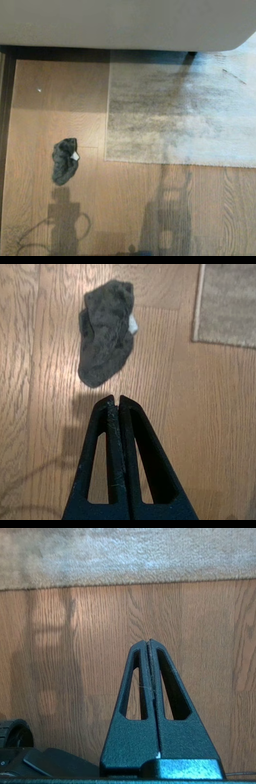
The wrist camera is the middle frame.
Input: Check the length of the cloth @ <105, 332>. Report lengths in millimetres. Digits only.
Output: 164
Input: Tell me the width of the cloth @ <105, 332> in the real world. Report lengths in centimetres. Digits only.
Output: 10
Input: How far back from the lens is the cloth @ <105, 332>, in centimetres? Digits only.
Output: 51
